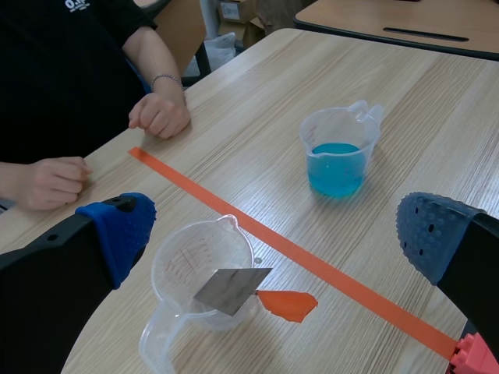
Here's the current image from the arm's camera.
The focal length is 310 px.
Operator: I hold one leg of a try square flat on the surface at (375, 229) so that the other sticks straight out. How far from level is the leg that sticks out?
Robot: 90°
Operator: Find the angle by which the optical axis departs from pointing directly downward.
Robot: 43°
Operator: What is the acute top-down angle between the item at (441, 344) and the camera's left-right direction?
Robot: 41°
